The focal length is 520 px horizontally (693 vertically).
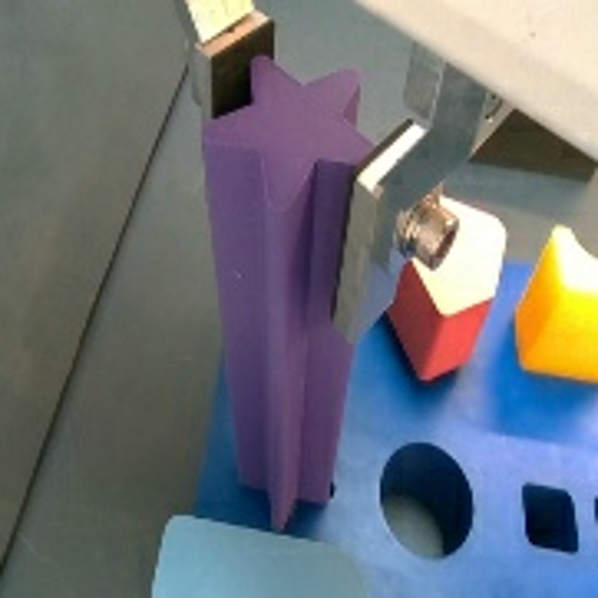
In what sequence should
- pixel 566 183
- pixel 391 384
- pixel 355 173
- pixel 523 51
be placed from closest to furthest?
pixel 523 51, pixel 355 173, pixel 391 384, pixel 566 183

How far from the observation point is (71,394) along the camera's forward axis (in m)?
0.315

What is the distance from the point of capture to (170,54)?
0.454 metres

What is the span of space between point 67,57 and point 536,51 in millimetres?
373

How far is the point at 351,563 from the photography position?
127mm

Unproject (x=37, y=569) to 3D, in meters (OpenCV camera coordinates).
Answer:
(-0.141, 0.110, 0.262)

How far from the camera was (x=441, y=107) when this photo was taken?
0.098 meters

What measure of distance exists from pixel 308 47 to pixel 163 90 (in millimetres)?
144

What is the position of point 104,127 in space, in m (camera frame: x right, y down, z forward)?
(-0.144, -0.095, 0.380)

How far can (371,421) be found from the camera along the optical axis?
0.259 metres

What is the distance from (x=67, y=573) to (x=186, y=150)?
0.858ft

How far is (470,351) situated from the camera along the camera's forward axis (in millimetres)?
261

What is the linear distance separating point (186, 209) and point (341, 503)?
0.224 metres

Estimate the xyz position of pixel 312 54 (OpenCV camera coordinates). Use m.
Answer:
(0.011, -0.169, 0.493)

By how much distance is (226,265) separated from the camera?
14.3 cm

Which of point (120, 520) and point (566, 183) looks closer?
point (120, 520)

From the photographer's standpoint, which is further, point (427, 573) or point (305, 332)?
point (427, 573)

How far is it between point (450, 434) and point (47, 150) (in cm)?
28.4

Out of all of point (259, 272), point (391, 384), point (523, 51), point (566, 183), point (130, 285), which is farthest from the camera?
point (566, 183)

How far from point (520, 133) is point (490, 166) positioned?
0.092 ft

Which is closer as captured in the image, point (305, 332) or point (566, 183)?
point (305, 332)

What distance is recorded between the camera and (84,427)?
0.998 feet

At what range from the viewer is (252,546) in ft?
0.418
